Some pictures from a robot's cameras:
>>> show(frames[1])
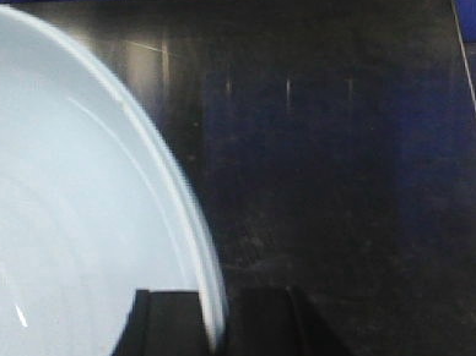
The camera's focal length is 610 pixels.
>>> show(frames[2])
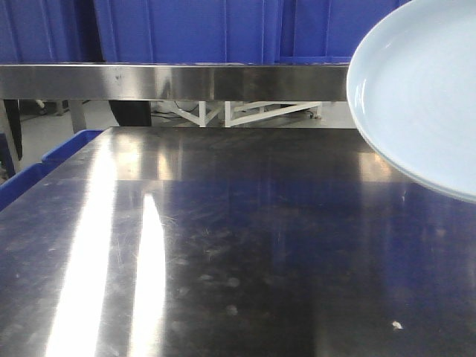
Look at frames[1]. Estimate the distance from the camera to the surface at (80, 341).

5.7 inches.

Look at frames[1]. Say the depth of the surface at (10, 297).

5.9 inches.

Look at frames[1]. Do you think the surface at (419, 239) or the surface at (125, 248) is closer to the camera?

The surface at (125, 248).

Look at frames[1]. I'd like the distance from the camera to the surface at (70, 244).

5.8 inches.

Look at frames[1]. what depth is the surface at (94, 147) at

5.6 inches.

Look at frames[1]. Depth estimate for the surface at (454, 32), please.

17.3 inches.

